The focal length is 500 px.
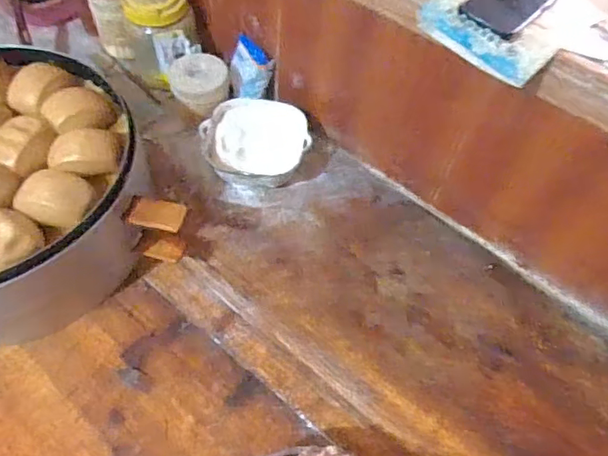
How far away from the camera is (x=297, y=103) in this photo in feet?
3.291

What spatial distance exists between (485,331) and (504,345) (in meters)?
0.035

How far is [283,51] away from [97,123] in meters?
0.374

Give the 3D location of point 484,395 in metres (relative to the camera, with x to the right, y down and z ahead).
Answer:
(0.275, 0.253, 0.772)

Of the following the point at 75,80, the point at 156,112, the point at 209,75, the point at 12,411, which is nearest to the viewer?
the point at 12,411

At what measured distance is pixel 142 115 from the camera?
103.5 centimetres

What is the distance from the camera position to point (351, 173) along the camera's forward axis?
98.5cm

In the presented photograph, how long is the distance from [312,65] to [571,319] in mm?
632

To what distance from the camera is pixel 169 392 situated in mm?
751

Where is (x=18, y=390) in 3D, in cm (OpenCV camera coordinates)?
(-41.5, 23.5, 74.4)

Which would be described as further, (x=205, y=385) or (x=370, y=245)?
(x=370, y=245)

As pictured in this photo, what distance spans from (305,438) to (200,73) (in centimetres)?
65.5

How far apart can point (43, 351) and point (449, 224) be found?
0.713 m

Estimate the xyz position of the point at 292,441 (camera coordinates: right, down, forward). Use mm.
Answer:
(-17, 304, 731)

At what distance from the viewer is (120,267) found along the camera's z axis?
0.866m

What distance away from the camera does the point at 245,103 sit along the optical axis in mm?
964

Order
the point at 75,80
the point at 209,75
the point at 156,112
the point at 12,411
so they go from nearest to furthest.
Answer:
1. the point at 12,411
2. the point at 75,80
3. the point at 209,75
4. the point at 156,112

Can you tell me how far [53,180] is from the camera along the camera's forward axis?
70.6 centimetres

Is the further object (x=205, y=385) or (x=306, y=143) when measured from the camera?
(x=306, y=143)

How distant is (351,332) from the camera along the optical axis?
82.2 cm

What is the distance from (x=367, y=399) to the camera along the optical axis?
0.771 meters

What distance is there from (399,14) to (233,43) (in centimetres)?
40.8

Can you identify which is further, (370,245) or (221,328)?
(370,245)
